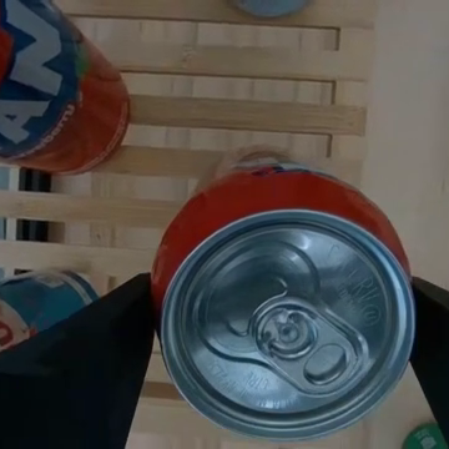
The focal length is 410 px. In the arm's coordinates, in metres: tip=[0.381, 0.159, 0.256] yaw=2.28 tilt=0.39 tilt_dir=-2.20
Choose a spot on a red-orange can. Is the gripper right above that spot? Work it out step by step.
Red-orange can: pixel (282, 291)
Going straight down, the gripper lands at: (288, 299)
Gap right in the image ≈ -0.001 m
Gap up in the image ≈ 0.005 m
Image right, in the arm's axes = (cos(yaw), sin(yaw)) = (cos(2.28), sin(2.28)) = (-0.651, 0.759)
Image up, in the arm's axes = (-sin(yaw), cos(yaw)) = (-0.759, -0.651)
Move = gap right × image right + gap up × image up = -0.001 × (-0.651, 0.759) + 0.005 × (-0.759, -0.651) = (-0.003, -0.004) m
New position = tip + move = (0.381, 0.159) + (-0.003, -0.004) = (0.378, 0.155) m
Length of the move = √((-0.003)² + (-0.004)²) = 0.005 m
Lined up (within 0.02 m)? 0.005 < 0.02, so yes
